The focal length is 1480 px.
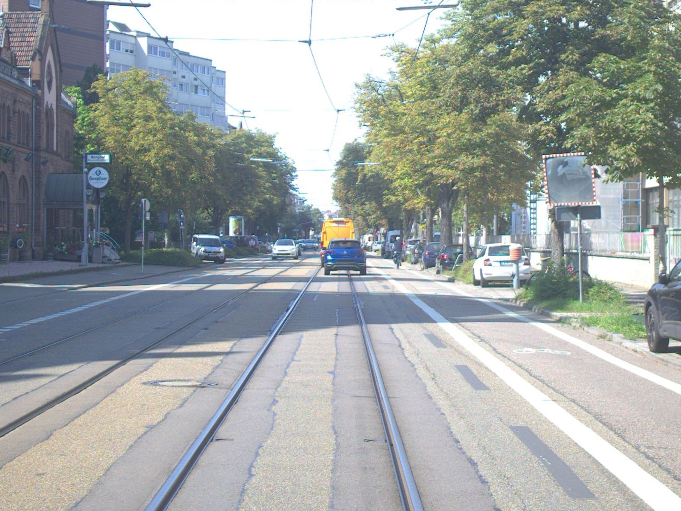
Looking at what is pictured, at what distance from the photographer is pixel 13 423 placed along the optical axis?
12.4 m

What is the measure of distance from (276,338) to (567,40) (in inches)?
700

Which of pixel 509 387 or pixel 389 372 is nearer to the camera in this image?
pixel 509 387

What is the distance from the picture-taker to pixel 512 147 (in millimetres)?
54443

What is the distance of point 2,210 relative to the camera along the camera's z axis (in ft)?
204

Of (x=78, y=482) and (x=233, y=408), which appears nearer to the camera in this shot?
(x=78, y=482)

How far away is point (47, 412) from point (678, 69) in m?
14.3

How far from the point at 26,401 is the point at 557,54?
77.8 feet

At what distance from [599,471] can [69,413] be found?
16.8 ft

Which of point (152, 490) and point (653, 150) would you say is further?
point (653, 150)

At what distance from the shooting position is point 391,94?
72.3 m

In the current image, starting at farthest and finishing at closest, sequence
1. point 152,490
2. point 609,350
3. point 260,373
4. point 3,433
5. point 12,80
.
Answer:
point 12,80 > point 609,350 > point 260,373 > point 3,433 > point 152,490

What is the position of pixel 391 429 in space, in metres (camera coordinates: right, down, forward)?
(0.42, 1.44, 12.31)

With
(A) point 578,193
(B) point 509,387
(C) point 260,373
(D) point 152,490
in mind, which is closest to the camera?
(D) point 152,490

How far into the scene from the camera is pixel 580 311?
104 feet

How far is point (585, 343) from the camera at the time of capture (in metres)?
22.9

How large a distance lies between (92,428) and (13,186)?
54.5m

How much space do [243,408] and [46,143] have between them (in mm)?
58734

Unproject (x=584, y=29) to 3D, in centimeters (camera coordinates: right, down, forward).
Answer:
(598, -549, 3618)

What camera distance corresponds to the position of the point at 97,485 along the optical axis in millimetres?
9311

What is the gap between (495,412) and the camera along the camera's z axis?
13567mm

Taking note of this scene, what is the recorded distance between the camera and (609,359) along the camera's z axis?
20341 millimetres

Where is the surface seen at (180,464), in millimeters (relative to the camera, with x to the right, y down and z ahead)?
(-1096, 1429, 10193)
